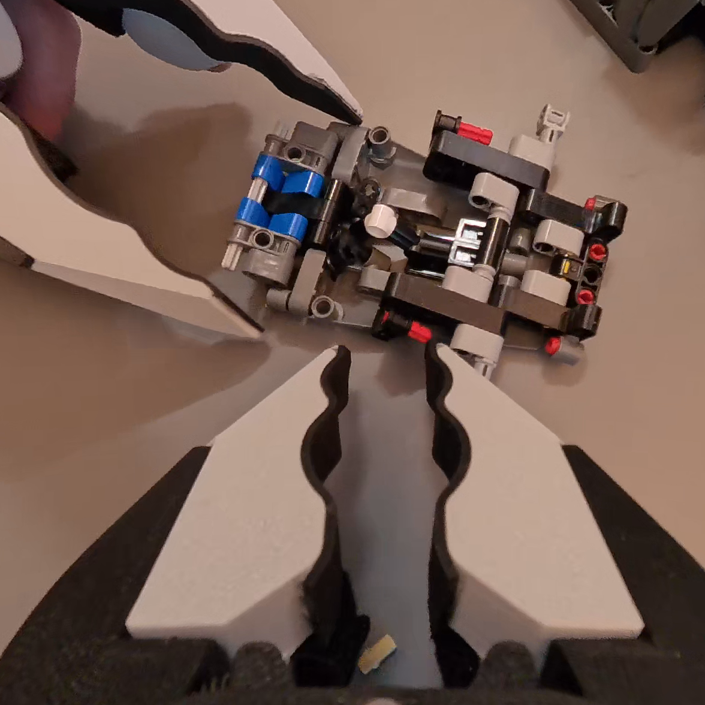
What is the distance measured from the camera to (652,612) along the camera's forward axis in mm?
59

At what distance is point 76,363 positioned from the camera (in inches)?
7.64

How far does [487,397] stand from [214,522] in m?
0.062

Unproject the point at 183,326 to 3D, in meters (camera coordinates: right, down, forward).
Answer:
(-0.063, -0.008, 0.189)

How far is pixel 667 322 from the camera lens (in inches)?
5.97

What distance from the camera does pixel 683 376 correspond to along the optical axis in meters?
0.146

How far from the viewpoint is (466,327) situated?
146mm

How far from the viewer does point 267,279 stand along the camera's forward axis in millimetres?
165

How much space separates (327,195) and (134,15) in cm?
7.6

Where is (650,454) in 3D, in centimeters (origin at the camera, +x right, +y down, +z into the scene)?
(9.3, 3.3, 14.1)

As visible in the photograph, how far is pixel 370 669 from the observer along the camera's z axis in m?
0.137

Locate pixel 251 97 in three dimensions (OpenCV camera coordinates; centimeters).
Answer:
(-4.0, -10.2, 21.2)

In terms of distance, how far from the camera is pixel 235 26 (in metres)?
0.147

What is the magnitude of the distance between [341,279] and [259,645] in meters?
0.130

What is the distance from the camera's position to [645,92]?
0.578 ft
